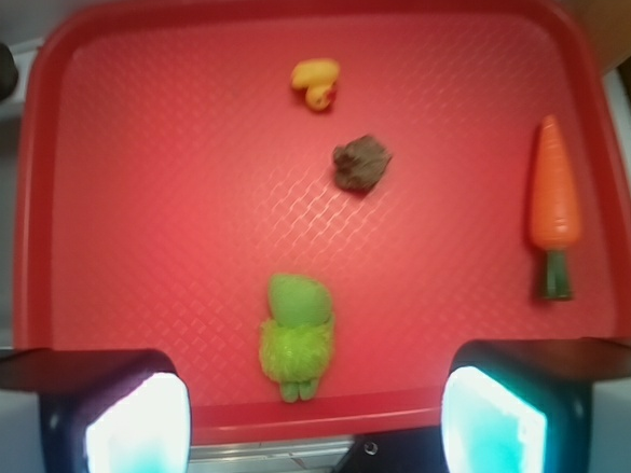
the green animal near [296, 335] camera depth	0.19 meters
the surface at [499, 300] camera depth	0.23 meters
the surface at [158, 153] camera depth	0.24 meters
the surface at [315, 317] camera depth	0.20 meters
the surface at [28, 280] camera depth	0.21 meters
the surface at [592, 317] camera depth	0.23 meters
